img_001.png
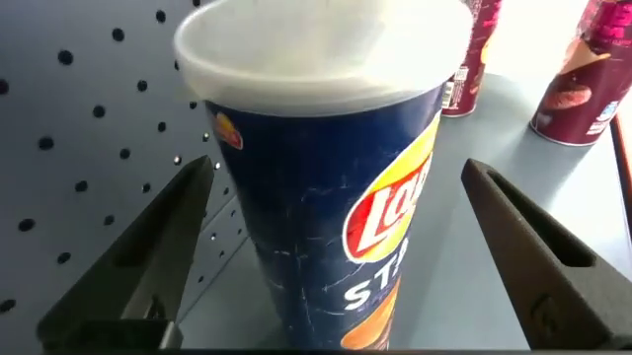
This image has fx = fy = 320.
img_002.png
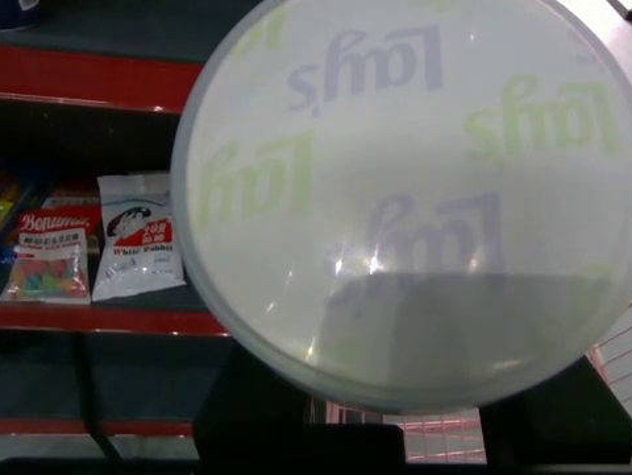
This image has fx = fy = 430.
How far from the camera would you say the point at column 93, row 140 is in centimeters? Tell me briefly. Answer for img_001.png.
Looks like 14.8 centimeters.

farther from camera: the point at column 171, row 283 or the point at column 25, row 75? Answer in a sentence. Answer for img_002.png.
The point at column 171, row 283, it's more distant.

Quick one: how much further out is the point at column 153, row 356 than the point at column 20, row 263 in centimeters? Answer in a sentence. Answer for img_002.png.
The point at column 153, row 356 is 34.0 centimeters farther back.

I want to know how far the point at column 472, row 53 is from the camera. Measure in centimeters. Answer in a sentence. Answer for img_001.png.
I'd say 33.1 centimeters.

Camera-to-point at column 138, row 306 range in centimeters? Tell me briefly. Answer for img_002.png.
Approximately 68.1 centimeters.

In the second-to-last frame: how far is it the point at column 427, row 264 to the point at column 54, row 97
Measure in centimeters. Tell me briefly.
roughly 25.1 centimeters

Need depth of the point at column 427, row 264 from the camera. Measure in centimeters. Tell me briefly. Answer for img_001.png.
Around 25.4 centimeters.

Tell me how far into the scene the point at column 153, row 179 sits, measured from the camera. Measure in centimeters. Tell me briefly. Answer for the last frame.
Somewhere near 77.0 centimeters.

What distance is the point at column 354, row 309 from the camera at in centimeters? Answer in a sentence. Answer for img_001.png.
Its depth is about 12.2 centimeters.

